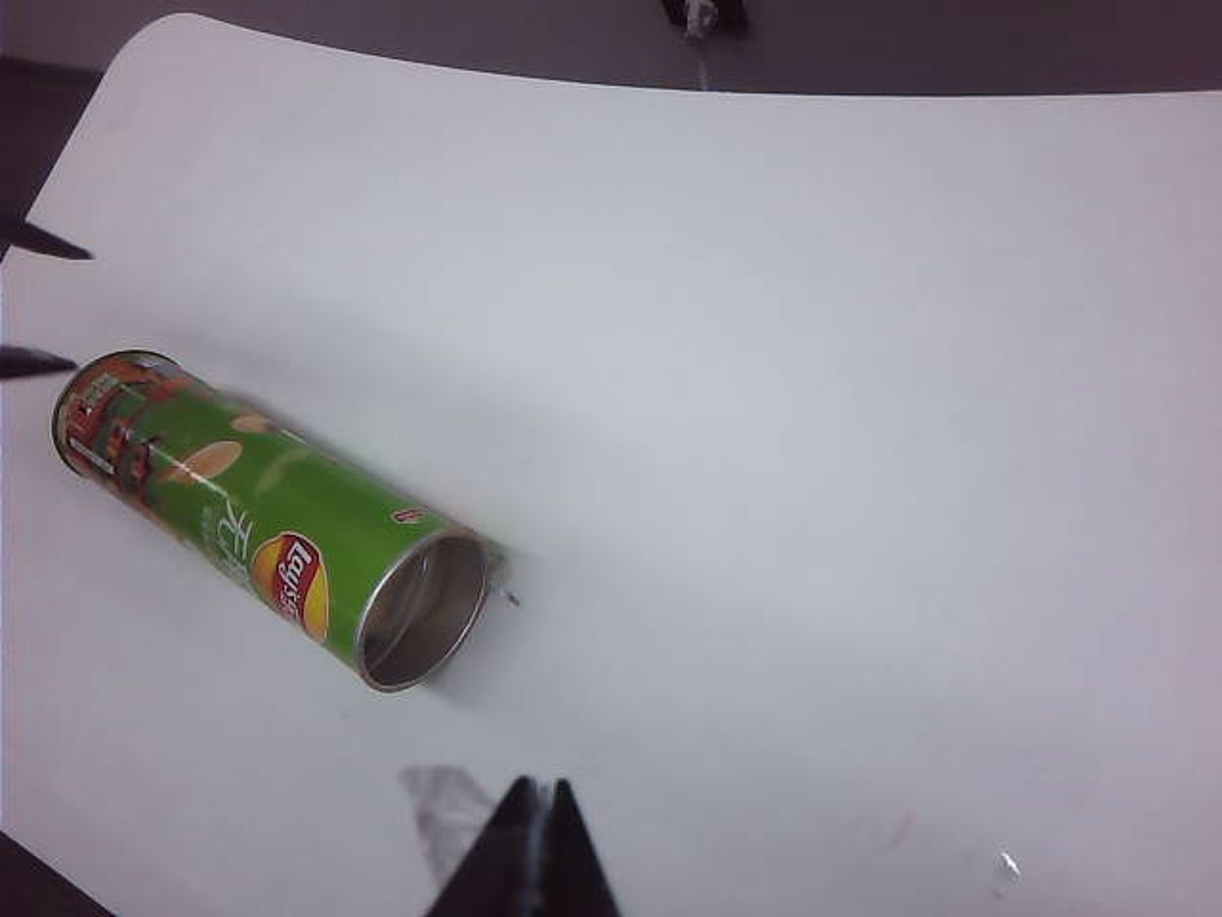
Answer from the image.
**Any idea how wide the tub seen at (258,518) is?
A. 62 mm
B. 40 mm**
A

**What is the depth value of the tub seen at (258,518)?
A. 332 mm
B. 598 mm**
A

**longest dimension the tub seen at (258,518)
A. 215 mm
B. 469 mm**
A

